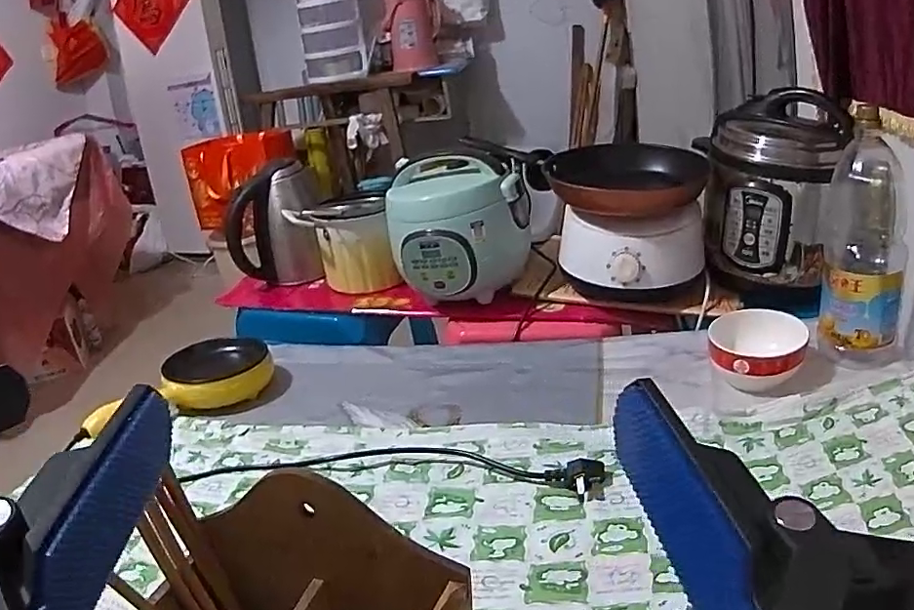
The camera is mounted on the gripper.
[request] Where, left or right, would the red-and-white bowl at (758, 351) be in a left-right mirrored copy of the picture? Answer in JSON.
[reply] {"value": "left"}
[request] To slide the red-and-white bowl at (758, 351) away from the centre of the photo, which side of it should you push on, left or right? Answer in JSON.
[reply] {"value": "left"}
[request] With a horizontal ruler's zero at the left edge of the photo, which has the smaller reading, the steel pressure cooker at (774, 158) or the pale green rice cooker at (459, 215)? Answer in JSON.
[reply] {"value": "the pale green rice cooker"}
